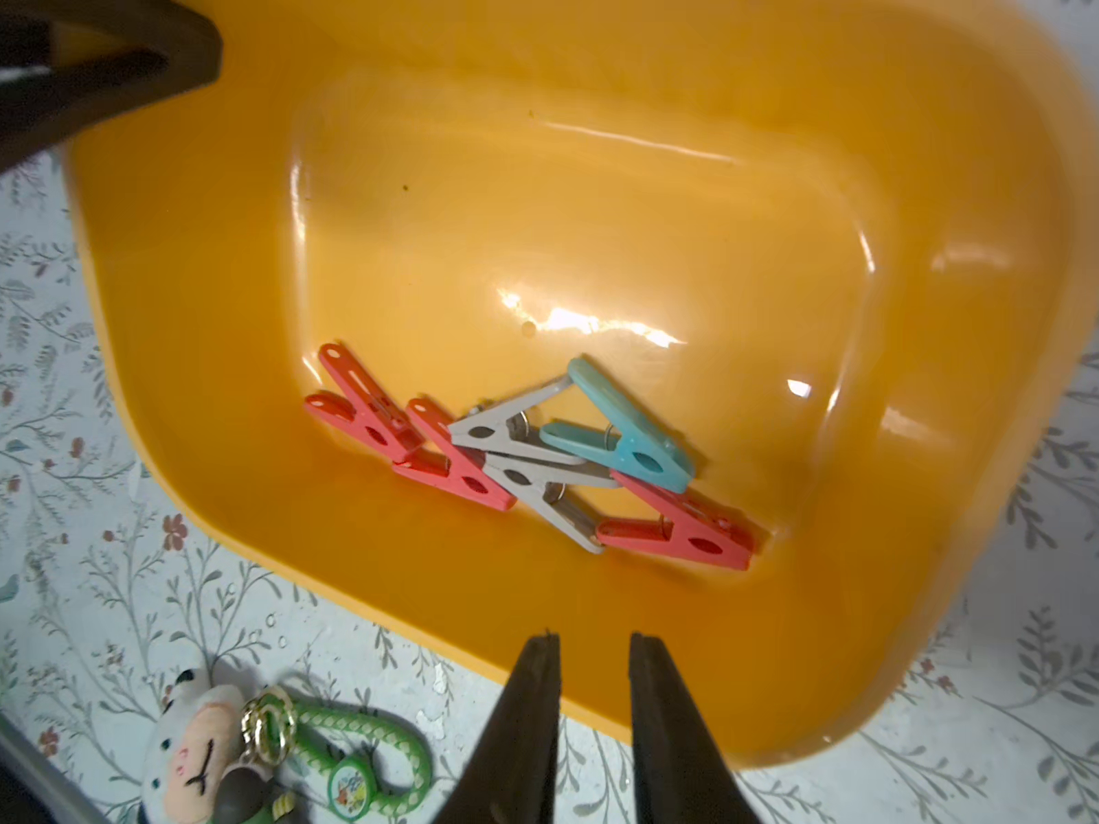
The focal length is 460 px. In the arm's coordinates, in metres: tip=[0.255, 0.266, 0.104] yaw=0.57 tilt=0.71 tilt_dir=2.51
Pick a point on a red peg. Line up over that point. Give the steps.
Red peg: pixel (454, 470)
Going straight down, the gripper lands at: (655, 597)
Gap right in the picture ~ -0.080 m
Gap up in the picture ~ 0.042 m
Picture right, in the arm's axes = (cos(yaw), sin(yaw)) = (cos(0.57), sin(0.57)) = (0.842, 0.540)
Picture up, in the arm's axes = (-sin(yaw), cos(yaw)) = (-0.540, 0.842)
Move = gap right * picture right + gap up * picture up = -0.080 * (0.842, 0.540) + 0.042 * (-0.540, 0.842) = (-0.090, -0.008) m
Goal = tip + move = (0.255, 0.266) + (-0.090, -0.008) = (0.165, 0.258) m
Length of the move = sqrt((-0.090)**2 + (-0.008)**2) = 0.090 m
Lined up to begin with (within 0.02 m)? 0.090 >= 0.02, so no
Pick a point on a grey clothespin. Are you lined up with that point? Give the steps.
Grey clothespin: pixel (536, 482)
Going straight down, the gripper lands at: (655, 597)
Gap right in the picture ~ -0.044 m
Gap up in the picture ~ 0.037 m
Picture right, in the arm's axes = (cos(yaw), sin(yaw)) = (cos(0.57), sin(0.57)) = (0.842, 0.540)
Picture up, in the arm's axes = (-sin(yaw), cos(yaw)) = (-0.540, 0.842)
Move = gap right * picture right + gap up * picture up = -0.044 * (0.842, 0.540) + 0.037 * (-0.540, 0.842) = (-0.057, 0.007) m
Goal = tip + move = (0.255, 0.266) + (-0.057, 0.007) = (0.198, 0.273) m
Length of the move = sqrt((-0.057)**2 + 0.007**2) = 0.057 m
Lined up (within 0.02 m)? 0.057 >= 0.02, so no
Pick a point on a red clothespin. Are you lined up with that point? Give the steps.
Red clothespin: pixel (701, 536)
Going straight down, the gripper lands at: (655, 597)
Gap right in the picture ~ 0.017 m
Gap up in the picture ~ 0.020 m
Picture right, in the arm's axes = (cos(yaw), sin(yaw)) = (cos(0.57), sin(0.57)) = (0.842, 0.540)
Picture up, in the arm's axes = (-sin(yaw), cos(yaw)) = (-0.540, 0.842)
Move = gap right * picture right + gap up * picture up = 0.017 * (0.842, 0.540) + 0.020 * (-0.540, 0.842) = (0.004, 0.026) m
Goal = tip + move = (0.255, 0.266) + (0.004, 0.026) = (0.259, 0.292) m
Length of the move = sqrt(0.004**2 + 0.026**2) = 0.026 m
Lined up (within 0.02 m)? 0.026 >= 0.02, so no
